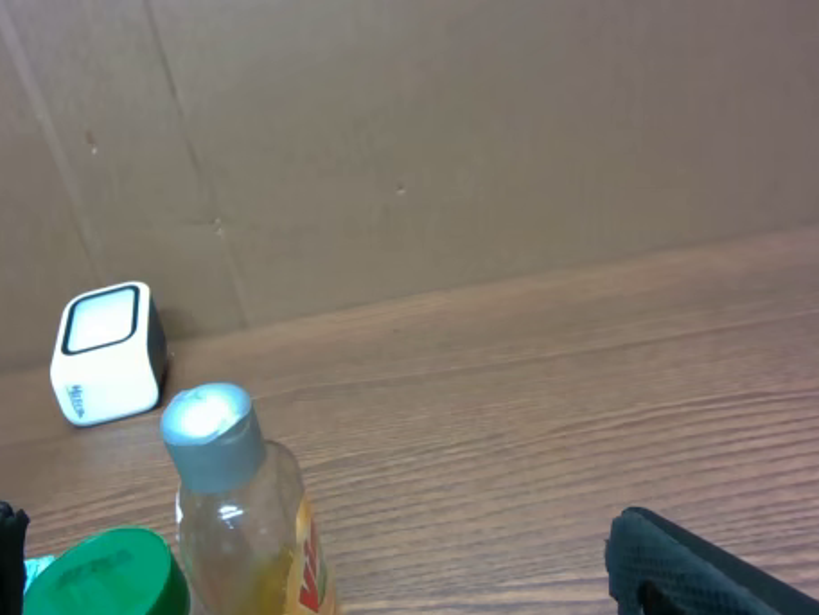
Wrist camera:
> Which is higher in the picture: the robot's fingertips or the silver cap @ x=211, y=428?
the silver cap @ x=211, y=428
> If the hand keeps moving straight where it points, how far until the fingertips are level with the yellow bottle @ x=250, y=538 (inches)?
2.9 inches
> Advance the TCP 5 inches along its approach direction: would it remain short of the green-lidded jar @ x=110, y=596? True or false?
false
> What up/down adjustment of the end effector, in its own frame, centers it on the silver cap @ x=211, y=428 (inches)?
1.4 inches down
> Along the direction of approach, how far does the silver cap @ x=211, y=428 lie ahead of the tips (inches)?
3.2 inches
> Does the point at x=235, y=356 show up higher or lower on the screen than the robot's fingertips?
higher
